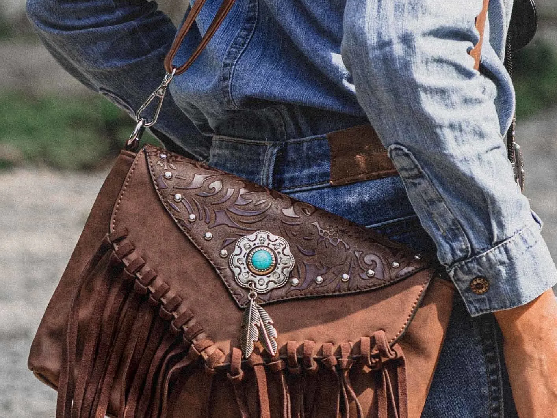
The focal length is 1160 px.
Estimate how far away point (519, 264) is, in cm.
75.5
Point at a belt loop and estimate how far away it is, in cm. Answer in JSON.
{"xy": [270, 164], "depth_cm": 84.0}
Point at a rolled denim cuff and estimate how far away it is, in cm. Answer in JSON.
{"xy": [505, 273], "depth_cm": 75.4}
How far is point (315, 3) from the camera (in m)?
0.789
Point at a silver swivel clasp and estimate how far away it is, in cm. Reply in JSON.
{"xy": [154, 119], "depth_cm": 89.4}
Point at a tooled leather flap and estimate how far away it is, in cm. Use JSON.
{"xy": [273, 236], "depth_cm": 81.7}
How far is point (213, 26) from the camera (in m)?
0.832
